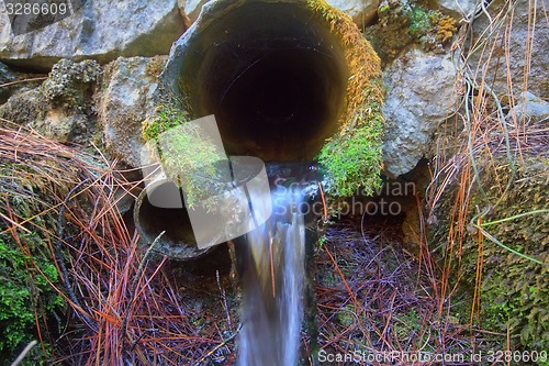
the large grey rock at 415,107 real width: 14 cm.
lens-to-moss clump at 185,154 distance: 78 cm.
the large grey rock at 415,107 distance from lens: 94 cm.
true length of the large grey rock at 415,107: 26 cm.
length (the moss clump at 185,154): 18 cm.
